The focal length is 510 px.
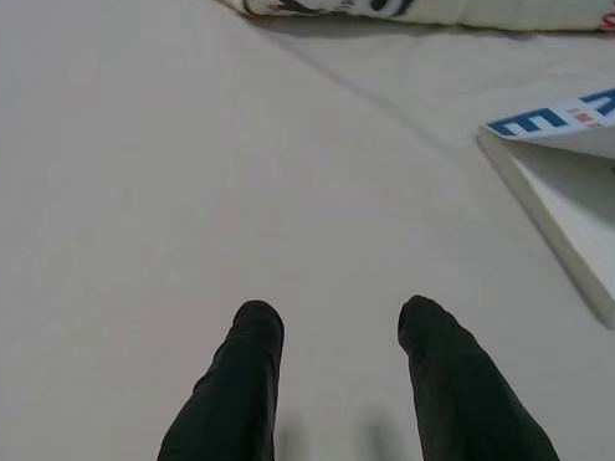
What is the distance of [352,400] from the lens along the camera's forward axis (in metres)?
0.227

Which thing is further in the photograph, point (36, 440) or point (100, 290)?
point (100, 290)

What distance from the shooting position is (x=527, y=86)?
0.344 m

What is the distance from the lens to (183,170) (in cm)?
34.8

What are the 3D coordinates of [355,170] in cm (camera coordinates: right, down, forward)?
(3.0, -3.7, 32.1)

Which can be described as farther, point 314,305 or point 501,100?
point 501,100

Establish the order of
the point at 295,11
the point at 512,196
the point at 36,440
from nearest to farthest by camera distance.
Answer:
1. the point at 36,440
2. the point at 512,196
3. the point at 295,11

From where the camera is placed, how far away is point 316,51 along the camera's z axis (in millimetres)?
413

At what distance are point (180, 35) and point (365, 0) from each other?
18.0cm

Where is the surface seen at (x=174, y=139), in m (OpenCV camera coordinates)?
(-0.097, -0.066, 0.371)

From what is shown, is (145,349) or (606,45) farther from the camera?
(606,45)

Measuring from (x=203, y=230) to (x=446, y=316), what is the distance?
9.17 inches

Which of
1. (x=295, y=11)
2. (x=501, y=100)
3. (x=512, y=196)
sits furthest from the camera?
(x=295, y=11)

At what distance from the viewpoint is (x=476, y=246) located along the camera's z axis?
26.9 centimetres

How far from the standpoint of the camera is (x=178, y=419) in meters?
0.070

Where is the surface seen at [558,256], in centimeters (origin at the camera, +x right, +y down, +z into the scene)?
(12.7, 1.3, 25.8)

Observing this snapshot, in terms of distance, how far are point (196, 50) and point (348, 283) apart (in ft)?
0.931

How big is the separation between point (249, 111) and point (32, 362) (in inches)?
8.64

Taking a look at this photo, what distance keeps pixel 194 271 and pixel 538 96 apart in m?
0.247

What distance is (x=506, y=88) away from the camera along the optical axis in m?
0.346

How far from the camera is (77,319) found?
0.918ft

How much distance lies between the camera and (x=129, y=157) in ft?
1.204

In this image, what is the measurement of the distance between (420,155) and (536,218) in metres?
0.080
